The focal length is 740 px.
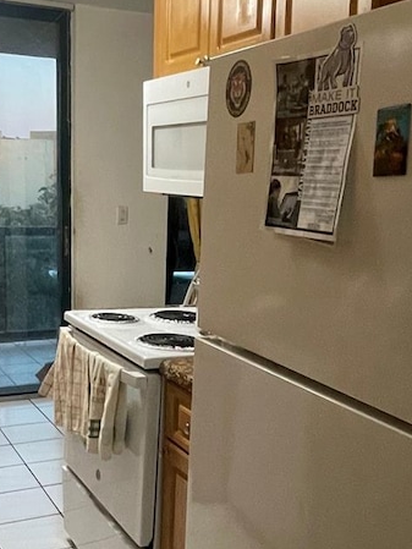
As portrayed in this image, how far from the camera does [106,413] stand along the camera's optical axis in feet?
7.26

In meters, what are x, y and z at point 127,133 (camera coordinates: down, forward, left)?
(-0.86, 4.66, 0.48)

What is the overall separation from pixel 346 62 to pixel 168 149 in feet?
4.70

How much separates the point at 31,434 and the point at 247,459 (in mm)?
2893

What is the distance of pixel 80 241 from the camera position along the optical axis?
4.56 meters

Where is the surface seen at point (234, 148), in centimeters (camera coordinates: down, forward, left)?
(-22, 136, -5)

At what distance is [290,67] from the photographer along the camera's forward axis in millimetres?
1215

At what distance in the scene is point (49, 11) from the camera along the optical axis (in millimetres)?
4471

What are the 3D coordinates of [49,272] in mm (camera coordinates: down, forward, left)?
(-11, 4701, 994)

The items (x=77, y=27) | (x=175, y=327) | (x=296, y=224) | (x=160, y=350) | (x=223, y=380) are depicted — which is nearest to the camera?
(x=296, y=224)

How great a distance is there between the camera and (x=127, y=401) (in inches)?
86.5

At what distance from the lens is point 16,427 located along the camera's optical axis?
410 centimetres

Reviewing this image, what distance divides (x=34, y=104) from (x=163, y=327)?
2.41 m

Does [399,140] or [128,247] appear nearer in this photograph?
[399,140]

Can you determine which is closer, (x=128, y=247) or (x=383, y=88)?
(x=383, y=88)

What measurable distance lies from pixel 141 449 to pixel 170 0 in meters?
1.50

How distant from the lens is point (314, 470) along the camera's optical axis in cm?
114

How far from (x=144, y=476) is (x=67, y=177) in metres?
2.85

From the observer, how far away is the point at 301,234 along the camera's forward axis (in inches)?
45.8

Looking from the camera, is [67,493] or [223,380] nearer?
[223,380]

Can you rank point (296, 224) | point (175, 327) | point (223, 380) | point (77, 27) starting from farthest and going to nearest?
point (77, 27), point (175, 327), point (223, 380), point (296, 224)

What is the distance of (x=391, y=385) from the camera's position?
988 millimetres

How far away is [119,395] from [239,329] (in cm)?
95
